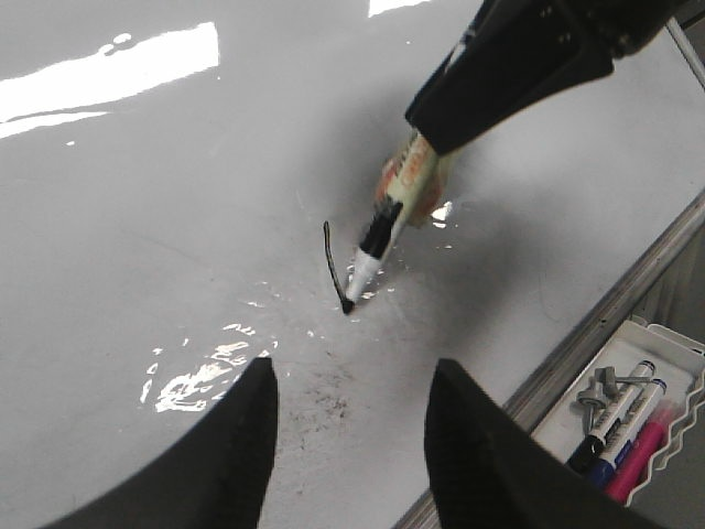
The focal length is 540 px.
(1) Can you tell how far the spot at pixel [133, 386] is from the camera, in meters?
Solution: 0.204 m
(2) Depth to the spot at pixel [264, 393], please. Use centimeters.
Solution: 9.7 cm
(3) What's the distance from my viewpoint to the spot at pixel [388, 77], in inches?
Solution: 12.4 in
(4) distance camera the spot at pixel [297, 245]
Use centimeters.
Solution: 25.5 cm
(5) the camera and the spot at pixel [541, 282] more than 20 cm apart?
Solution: yes
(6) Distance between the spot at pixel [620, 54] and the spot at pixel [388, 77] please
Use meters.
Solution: 0.141 m
